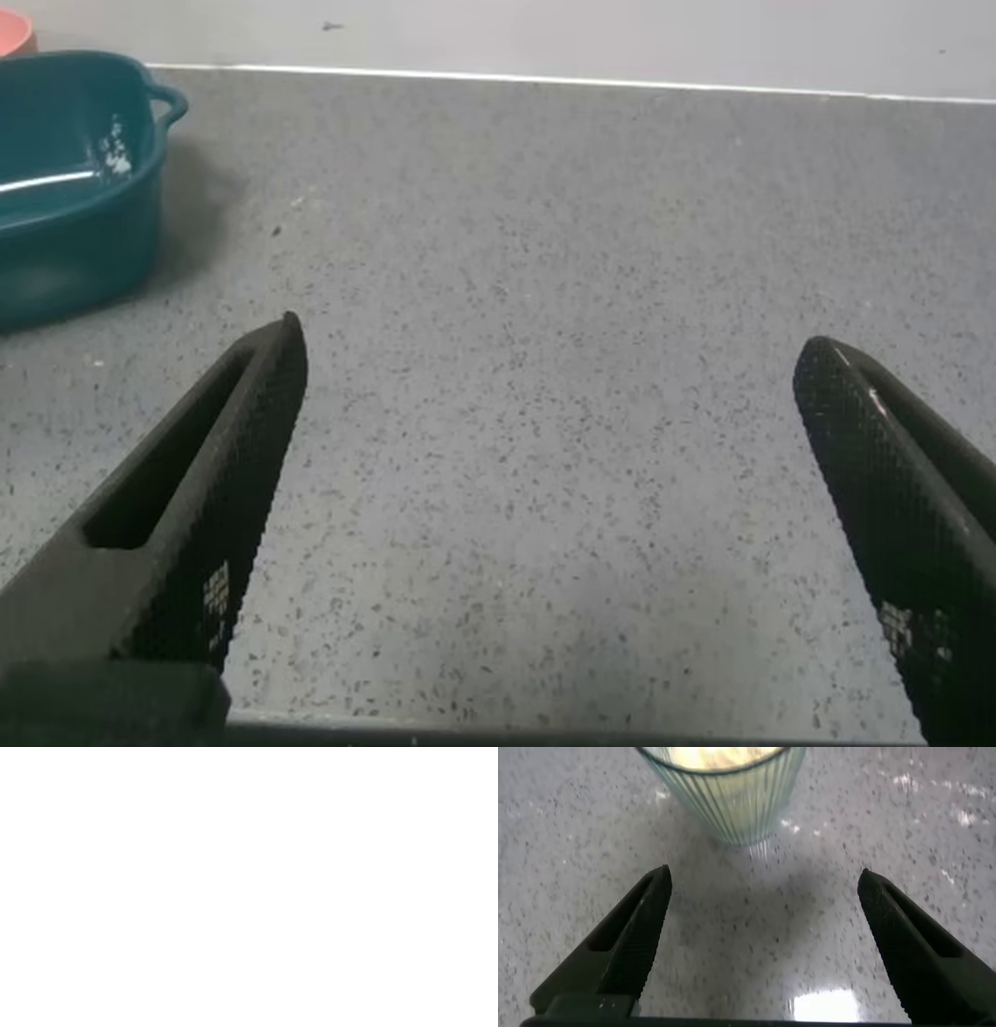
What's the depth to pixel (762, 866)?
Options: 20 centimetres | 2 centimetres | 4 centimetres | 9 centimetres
20 centimetres
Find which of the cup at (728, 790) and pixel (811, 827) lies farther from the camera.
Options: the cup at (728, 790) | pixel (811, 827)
pixel (811, 827)
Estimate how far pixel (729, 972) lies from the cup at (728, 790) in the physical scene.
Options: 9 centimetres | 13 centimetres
13 centimetres
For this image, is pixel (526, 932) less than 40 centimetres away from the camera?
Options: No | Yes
Yes
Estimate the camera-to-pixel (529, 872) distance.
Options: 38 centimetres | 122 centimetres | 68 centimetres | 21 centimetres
21 centimetres
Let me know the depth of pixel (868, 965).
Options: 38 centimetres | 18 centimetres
18 centimetres
